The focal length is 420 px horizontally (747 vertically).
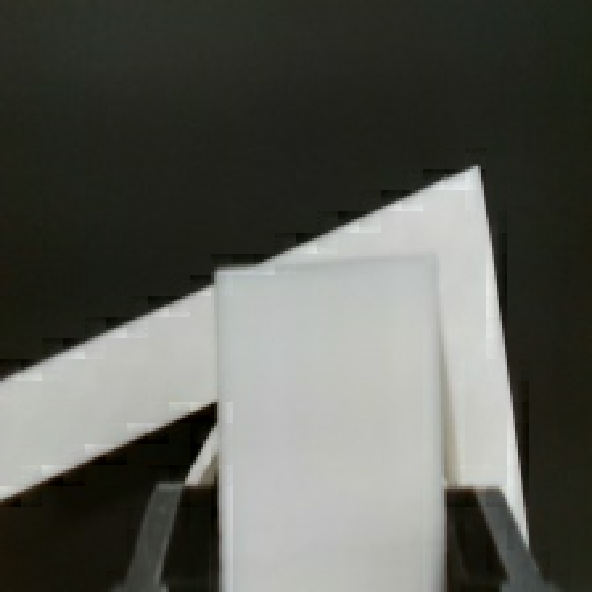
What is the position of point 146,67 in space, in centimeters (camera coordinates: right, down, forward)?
(-5.8, -4.8, 15.8)

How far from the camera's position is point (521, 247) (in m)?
0.170

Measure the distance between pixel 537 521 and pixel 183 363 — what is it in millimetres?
148

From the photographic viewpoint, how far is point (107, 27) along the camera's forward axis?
6.18 inches

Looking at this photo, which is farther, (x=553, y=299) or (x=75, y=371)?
(x=553, y=299)

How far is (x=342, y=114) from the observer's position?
163 millimetres

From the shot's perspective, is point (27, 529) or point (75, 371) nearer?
point (75, 371)

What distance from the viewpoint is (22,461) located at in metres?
0.132

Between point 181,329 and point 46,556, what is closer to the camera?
point 181,329

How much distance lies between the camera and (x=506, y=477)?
5.65 inches

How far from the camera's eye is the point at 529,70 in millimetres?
167

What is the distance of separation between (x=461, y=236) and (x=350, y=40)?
0.061 meters

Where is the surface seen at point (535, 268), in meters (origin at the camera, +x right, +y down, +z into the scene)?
(0.096, -0.005, 0.171)

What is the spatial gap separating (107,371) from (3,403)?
0.105ft

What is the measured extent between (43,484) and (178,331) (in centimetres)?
7.5

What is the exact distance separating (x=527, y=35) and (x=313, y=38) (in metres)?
0.086

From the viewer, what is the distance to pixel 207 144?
0.527ft

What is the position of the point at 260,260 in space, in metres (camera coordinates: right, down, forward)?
(-0.016, -0.007, 0.164)

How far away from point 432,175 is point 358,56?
0.039 meters

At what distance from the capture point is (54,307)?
160 mm

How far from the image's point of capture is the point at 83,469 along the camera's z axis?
16.3 centimetres
